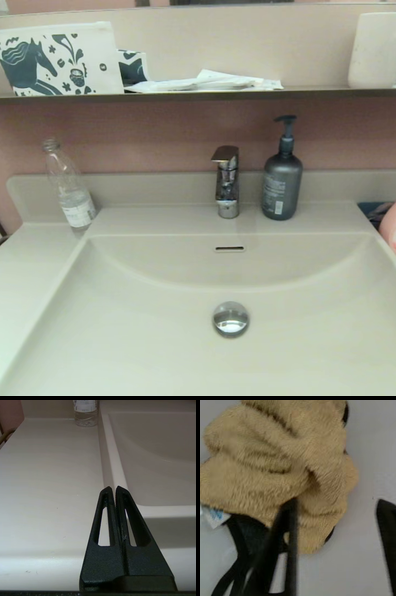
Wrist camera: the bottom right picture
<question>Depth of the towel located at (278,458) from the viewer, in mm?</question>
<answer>172 mm</answer>
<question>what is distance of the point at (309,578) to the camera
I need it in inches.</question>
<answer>9.0 in</answer>
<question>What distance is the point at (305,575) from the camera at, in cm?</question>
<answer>22.9 cm</answer>
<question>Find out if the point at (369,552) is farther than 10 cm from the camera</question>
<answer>yes</answer>
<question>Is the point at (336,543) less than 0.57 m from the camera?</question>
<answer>yes</answer>
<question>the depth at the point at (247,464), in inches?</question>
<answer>7.0 in</answer>
